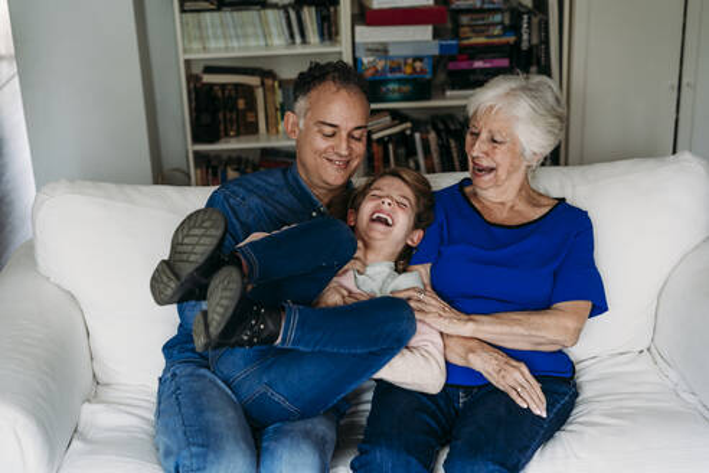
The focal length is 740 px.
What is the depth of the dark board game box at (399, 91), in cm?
335.7
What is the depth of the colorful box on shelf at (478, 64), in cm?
335.0
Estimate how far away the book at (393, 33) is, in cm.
322.3
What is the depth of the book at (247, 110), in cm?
348.2
